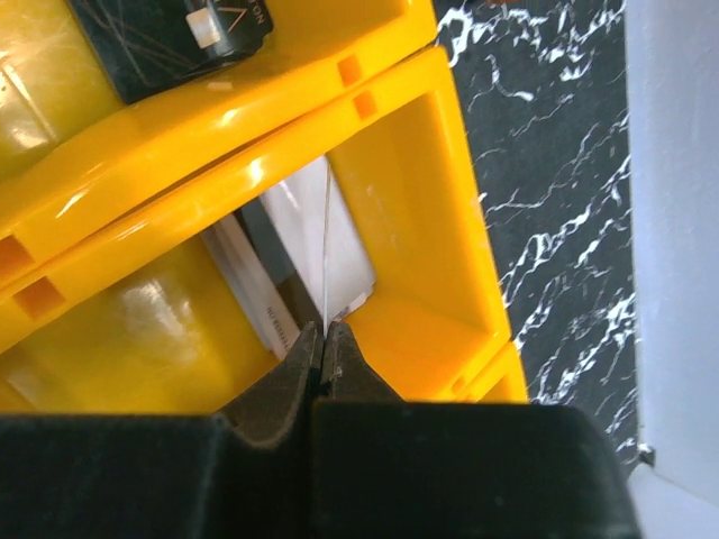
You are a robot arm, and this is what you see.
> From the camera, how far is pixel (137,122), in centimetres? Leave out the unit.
12.3
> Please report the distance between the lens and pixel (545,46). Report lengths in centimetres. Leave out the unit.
29.5
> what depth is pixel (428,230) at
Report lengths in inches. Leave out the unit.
7.1
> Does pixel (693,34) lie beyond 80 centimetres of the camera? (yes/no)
no
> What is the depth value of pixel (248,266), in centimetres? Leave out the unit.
19.6
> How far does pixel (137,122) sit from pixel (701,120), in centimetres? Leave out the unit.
40.6
